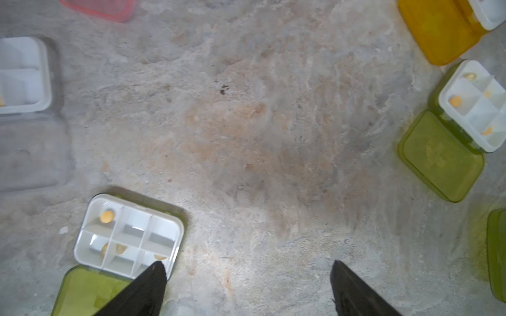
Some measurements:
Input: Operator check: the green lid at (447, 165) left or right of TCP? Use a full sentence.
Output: To bring the tool in line with the green lid at (447, 165), nudge it right.
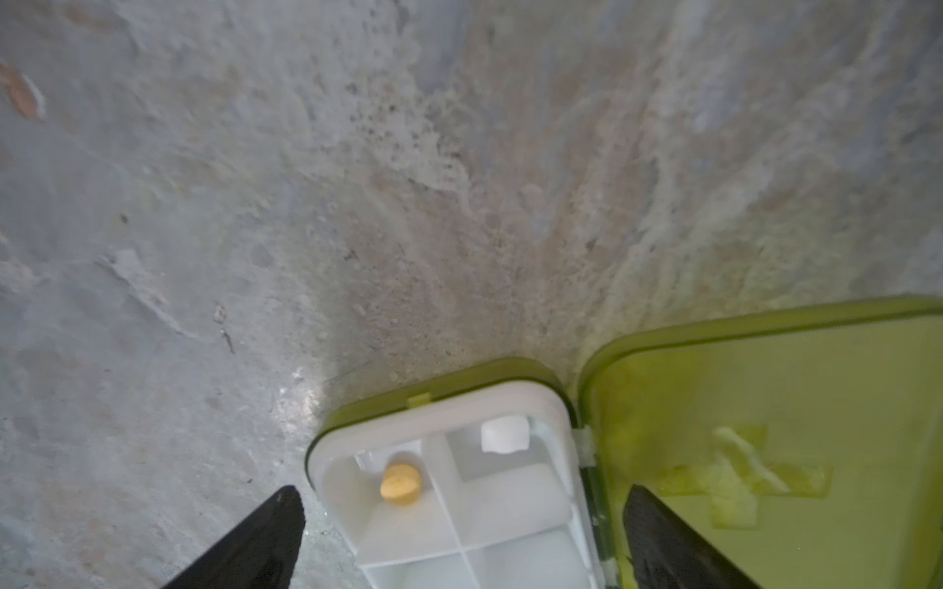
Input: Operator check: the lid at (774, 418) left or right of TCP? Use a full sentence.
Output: To bring the tool in line with the lid at (774, 418), nudge it right.
